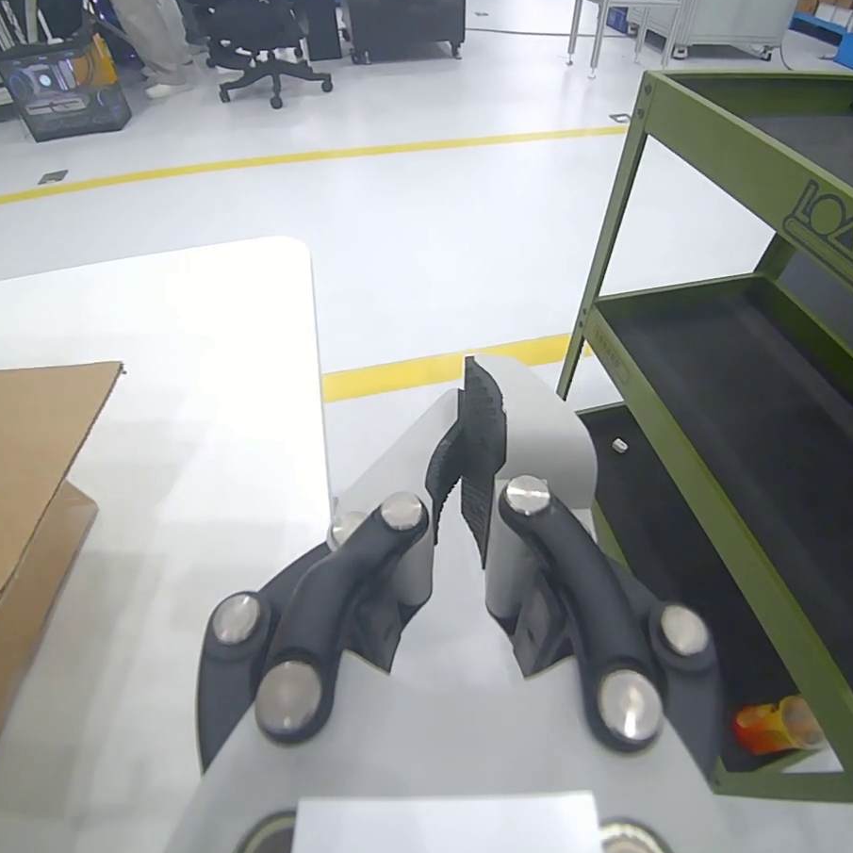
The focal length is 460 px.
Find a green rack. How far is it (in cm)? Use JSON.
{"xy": [852, 469], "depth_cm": 56.6}
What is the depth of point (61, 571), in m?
0.303
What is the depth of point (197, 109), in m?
2.368
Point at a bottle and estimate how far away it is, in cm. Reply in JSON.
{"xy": [785, 725], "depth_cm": 53.9}
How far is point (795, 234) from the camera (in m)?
0.351
